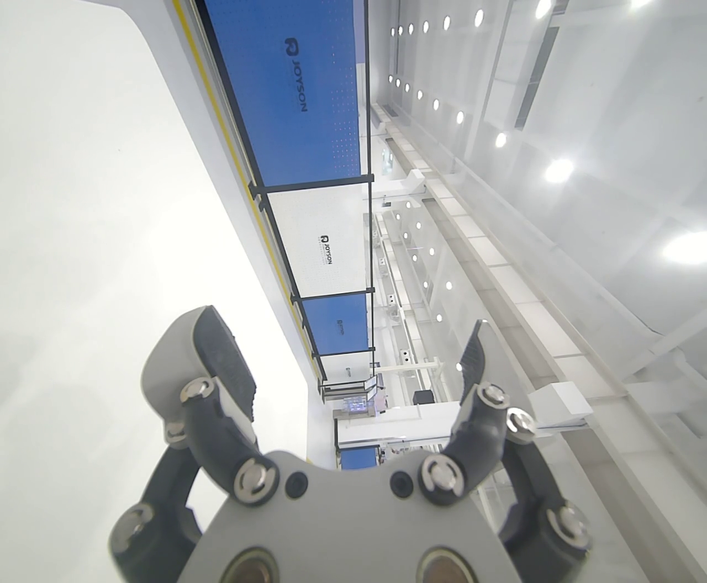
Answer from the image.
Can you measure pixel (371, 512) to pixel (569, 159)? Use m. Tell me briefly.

A straight line from pixel (371, 512) to pixel (569, 159) would be 3.65 meters long.

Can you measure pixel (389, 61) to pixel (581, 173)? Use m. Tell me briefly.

A straight line from pixel (389, 61) to pixel (581, 173) would be 6.12 meters long.

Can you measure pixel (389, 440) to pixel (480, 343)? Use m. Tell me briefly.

A straight line from pixel (389, 440) to pixel (480, 343) would be 3.76 meters long.

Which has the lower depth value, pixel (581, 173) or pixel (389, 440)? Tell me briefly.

Checking pixel (581, 173) against pixel (389, 440), the one with less depth is pixel (581, 173).

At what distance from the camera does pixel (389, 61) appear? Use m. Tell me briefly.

The camera sees pixel (389, 61) at a depth of 6.05 meters.

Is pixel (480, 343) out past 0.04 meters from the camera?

yes

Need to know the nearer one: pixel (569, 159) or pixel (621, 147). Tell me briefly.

Checking pixel (569, 159) against pixel (621, 147), the one with less depth is pixel (621, 147).

